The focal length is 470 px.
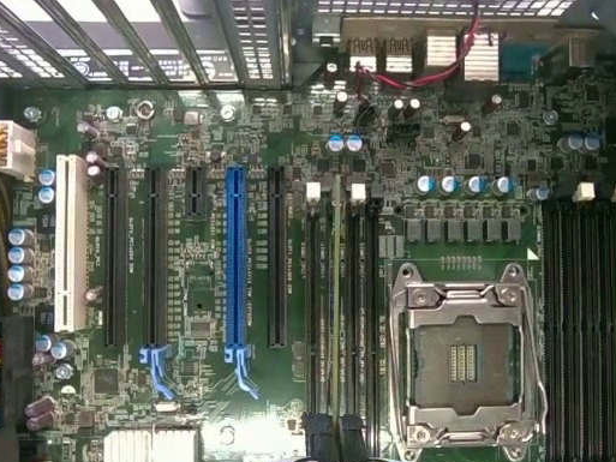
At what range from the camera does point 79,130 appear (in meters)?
0.234

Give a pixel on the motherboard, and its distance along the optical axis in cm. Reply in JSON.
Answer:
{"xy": [204, 298], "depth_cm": 24.0}

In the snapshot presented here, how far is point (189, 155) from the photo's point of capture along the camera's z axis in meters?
0.246

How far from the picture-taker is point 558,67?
24.1cm

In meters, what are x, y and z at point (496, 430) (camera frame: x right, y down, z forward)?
(0.096, 0.102, 0.234)

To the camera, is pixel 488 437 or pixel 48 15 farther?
pixel 488 437

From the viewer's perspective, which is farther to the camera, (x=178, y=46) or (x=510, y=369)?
(x=510, y=369)

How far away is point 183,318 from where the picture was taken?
0.239 meters

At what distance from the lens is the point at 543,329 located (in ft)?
0.799

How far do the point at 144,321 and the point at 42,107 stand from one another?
0.123m

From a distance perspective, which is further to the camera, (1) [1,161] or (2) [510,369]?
(2) [510,369]

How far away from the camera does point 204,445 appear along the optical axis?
0.234 meters

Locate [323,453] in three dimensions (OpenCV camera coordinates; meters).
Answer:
(0.004, 0.054, 0.111)

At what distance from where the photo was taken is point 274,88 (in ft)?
0.816

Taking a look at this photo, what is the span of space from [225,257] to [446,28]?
0.153m

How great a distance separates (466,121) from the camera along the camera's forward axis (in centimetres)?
25.1

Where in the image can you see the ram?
(338, 298)

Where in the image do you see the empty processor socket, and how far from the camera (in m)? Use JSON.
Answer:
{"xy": [464, 358], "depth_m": 0.239}

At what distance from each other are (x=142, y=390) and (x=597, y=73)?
292mm

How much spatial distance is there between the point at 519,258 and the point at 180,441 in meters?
0.196

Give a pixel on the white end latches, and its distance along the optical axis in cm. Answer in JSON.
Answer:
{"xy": [314, 192], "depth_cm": 22.7}
